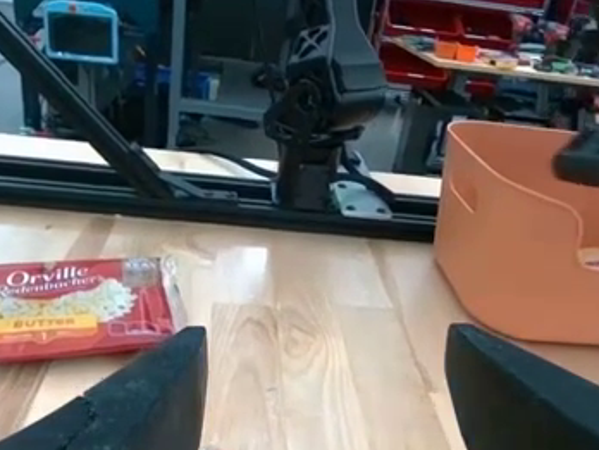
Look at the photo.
greater camera distance (point (203, 109), point (286, 230))	Point (203, 109).
measured depth of point (191, 376)	0.09 meters.
point (432, 259) depth	0.51 meters.
point (451, 162) range from camera	0.45 meters.
point (517, 73) depth value	2.67 meters.
range to point (592, 183)	0.35 meters.
